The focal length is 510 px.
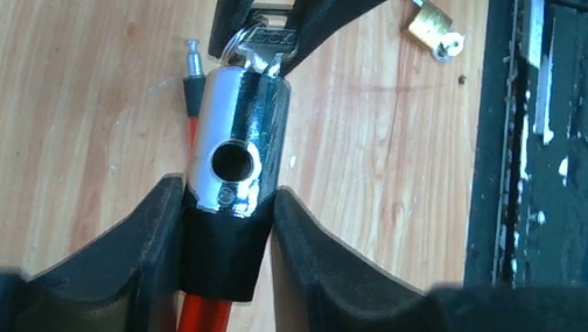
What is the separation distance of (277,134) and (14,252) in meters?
0.24

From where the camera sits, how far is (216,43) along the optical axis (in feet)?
0.49

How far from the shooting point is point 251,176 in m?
0.13

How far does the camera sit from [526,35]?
16.38 inches

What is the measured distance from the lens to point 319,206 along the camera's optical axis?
35.5 centimetres

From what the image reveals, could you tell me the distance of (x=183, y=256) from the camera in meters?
0.12

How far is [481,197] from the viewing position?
39.8cm

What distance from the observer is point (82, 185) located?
0.31 m

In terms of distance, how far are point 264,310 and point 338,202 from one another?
0.09m

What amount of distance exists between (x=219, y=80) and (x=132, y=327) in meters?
0.08

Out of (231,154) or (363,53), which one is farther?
(363,53)

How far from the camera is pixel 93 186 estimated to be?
31.1cm

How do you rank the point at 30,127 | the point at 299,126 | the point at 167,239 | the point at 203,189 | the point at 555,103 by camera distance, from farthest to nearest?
1. the point at 555,103
2. the point at 299,126
3. the point at 30,127
4. the point at 203,189
5. the point at 167,239

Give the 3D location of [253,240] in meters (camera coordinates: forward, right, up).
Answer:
(0.127, -0.010, -0.018)

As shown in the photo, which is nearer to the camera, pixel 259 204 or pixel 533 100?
pixel 259 204

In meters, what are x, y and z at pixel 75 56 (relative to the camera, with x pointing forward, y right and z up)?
(0.310, -0.143, 0.071)

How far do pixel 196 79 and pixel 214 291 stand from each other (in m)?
0.22

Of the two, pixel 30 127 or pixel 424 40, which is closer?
pixel 30 127

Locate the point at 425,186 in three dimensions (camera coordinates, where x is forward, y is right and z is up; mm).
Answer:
(379, 93, -14)

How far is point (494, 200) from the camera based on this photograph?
0.40 meters

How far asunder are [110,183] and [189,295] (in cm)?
21.2

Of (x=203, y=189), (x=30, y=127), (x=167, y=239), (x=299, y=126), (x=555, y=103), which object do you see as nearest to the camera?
(x=167, y=239)

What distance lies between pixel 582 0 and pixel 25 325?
47.8 centimetres
